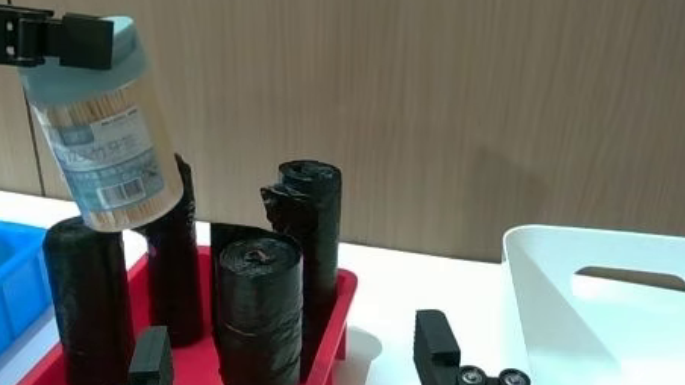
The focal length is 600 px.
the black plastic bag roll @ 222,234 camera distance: 14 inches.
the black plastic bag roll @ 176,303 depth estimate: 19 inches.
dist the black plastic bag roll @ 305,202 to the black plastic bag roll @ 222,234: 3 inches.
